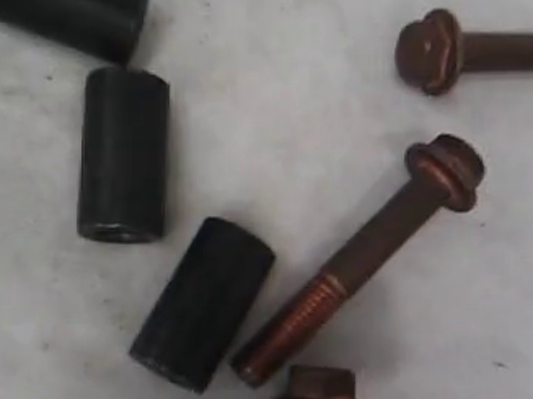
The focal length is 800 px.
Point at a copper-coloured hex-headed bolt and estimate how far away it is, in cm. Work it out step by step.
Location: (445, 168)
Opposite edges: (262, 327), (473, 150)
Span in the image = √((473 - 262)² + (327 - 150)²) = 275 px
True span ≈ 6.2 cm
Depth = focal length · true span / span in the image = 800 · 6.2 / 275 = 18.0 cm
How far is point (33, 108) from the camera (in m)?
0.170
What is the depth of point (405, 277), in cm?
18.8
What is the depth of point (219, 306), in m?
0.159
